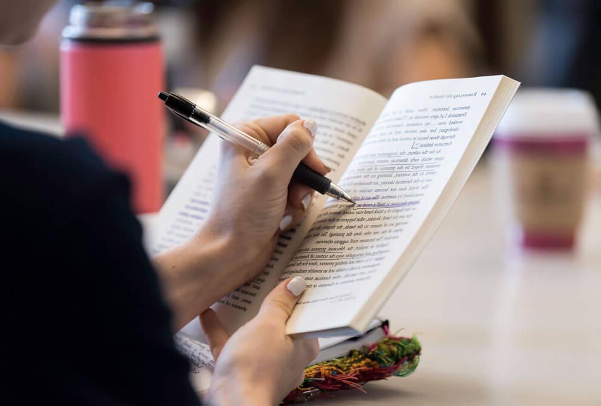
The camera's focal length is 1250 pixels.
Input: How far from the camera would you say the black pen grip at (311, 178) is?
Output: Close to 79.3 centimeters.
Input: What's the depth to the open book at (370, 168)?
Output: About 79.4 centimeters.
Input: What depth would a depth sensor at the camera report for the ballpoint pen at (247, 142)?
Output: It's 80.2 centimeters away.
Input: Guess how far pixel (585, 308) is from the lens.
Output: It's about 96.3 centimeters away.
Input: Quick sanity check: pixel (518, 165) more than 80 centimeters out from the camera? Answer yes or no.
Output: Yes
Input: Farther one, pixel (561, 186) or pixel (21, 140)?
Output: Pixel (561, 186).
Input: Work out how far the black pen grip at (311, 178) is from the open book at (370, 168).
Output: roughly 3.8 centimeters
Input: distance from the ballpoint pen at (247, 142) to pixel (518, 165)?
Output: It's about 39.9 centimeters.
